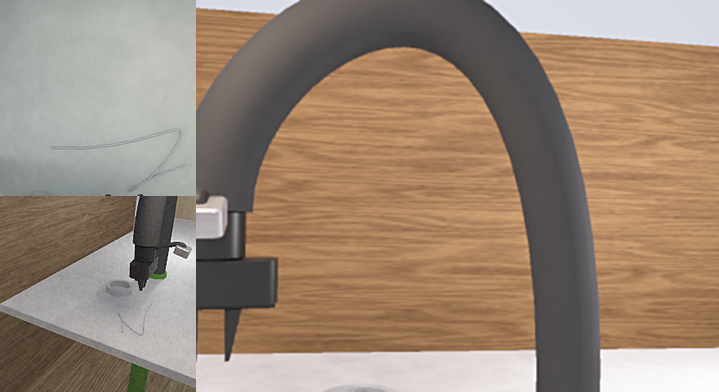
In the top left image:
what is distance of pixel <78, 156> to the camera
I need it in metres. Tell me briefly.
Pixel <78, 156> appears at a camera distance of 0.248 metres.

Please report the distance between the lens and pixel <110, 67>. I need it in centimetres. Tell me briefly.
Pixel <110, 67> is at a depth of 23.7 centimetres.

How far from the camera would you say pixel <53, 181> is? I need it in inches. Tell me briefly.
The z-distance from the camera to pixel <53, 181> is 10.2 inches.

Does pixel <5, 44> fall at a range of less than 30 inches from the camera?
Yes

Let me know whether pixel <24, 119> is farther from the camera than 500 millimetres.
No

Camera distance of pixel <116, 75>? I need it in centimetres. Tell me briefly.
The depth of pixel <116, 75> is 23.6 centimetres.

